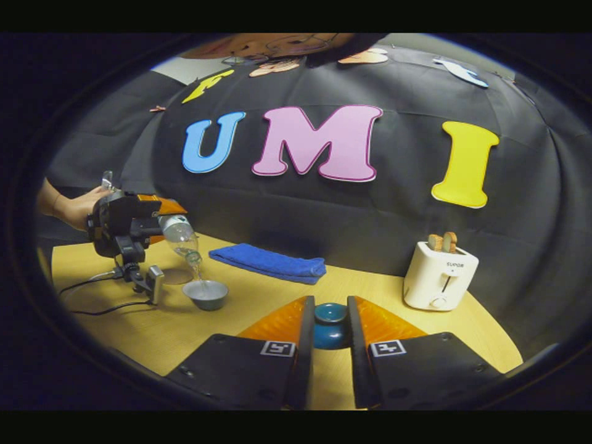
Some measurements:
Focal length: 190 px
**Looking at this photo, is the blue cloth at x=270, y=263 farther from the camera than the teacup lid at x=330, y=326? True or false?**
true

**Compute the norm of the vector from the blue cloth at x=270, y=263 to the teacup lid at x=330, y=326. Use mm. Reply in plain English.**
Straight-line distance, the blue cloth at x=270, y=263 to the teacup lid at x=330, y=326: 434 mm.

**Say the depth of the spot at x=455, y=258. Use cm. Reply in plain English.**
Seen from the camera, the spot at x=455, y=258 lies at a depth of 23.1 cm.

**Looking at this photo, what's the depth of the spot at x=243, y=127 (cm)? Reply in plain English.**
Seen from the camera, the spot at x=243, y=127 lies at a depth of 56.5 cm.

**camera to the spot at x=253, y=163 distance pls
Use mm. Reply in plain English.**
Looking through the camera, the spot at x=253, y=163 is about 580 mm away.

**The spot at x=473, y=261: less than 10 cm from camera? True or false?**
false

